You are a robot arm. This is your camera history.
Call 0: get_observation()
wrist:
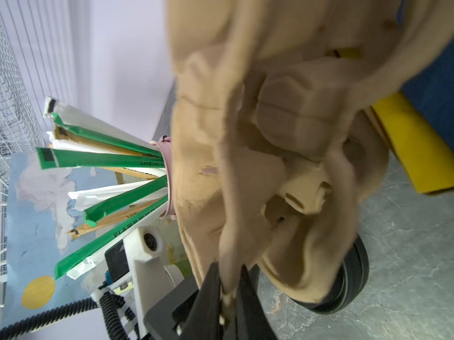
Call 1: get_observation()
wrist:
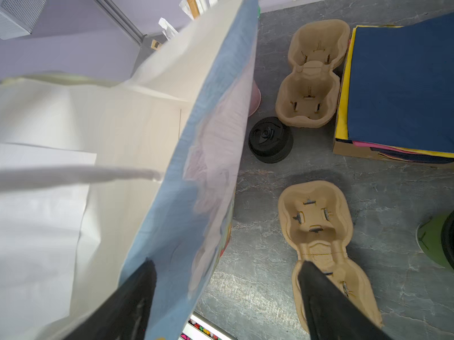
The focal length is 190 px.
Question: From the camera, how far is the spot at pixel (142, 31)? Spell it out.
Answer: twenty-nine inches

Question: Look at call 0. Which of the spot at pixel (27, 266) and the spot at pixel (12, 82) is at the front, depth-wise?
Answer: the spot at pixel (27, 266)

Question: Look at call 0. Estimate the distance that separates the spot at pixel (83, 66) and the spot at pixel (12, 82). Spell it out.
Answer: five inches

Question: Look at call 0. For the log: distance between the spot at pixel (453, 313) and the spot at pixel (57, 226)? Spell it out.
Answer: fifteen inches

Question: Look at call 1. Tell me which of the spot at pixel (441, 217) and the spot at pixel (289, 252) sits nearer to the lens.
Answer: the spot at pixel (441, 217)

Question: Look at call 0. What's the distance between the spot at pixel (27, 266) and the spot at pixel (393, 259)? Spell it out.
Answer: fifteen inches

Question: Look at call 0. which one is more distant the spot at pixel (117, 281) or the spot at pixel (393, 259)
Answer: the spot at pixel (117, 281)

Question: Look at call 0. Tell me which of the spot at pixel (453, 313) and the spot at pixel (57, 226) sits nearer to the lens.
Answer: the spot at pixel (453, 313)

